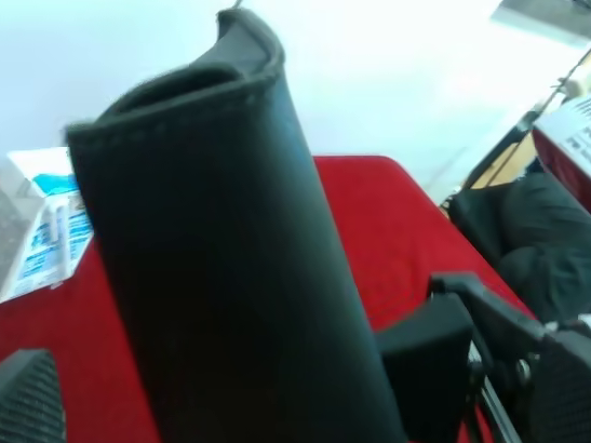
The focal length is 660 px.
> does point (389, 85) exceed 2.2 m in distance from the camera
no
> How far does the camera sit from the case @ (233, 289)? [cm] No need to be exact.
11 cm.
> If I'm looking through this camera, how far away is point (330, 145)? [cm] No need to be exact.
Around 92 cm.
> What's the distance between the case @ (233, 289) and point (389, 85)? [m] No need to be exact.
Around 0.82 m.
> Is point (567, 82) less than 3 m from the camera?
yes
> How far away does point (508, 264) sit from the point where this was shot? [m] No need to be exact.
I'd say 1.22 m.
